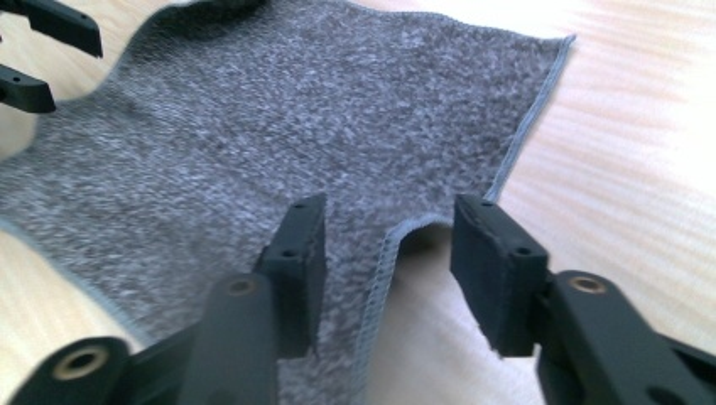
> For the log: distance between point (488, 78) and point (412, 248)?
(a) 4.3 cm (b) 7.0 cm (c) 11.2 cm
(c)
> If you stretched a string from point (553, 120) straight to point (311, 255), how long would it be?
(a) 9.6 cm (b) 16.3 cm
(b)
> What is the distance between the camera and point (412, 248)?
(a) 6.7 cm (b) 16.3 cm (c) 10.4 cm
(b)
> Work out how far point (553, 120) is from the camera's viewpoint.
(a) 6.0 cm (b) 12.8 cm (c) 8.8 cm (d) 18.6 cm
(d)
